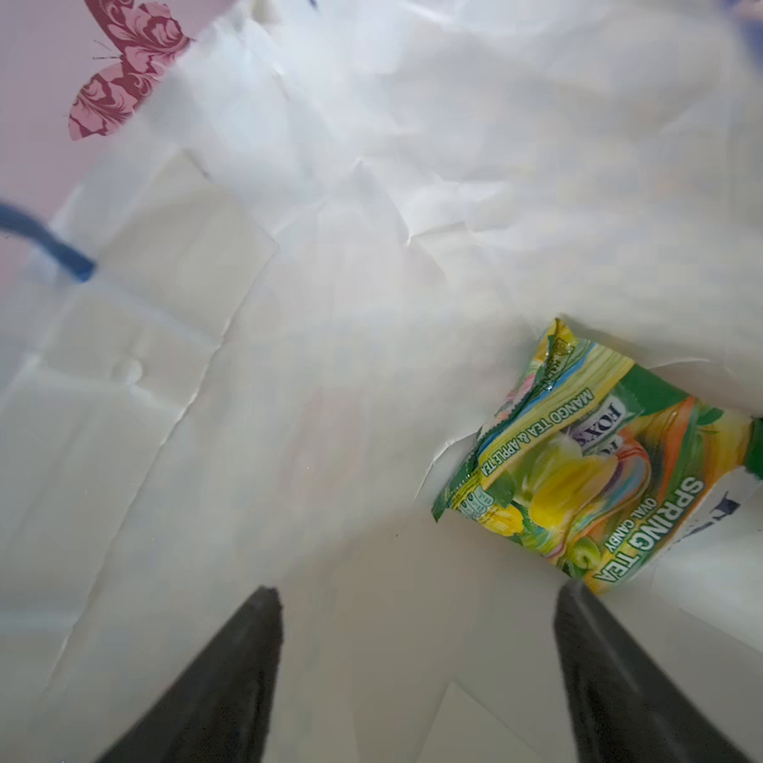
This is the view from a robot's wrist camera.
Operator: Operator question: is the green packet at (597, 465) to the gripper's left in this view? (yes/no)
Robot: no
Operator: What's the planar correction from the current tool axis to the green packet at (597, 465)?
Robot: 0.084 m right, 0.043 m down
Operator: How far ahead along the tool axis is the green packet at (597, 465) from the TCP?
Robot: 0.101 m
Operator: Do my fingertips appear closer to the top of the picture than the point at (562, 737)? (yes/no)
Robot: yes
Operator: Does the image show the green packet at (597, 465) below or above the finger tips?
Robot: above
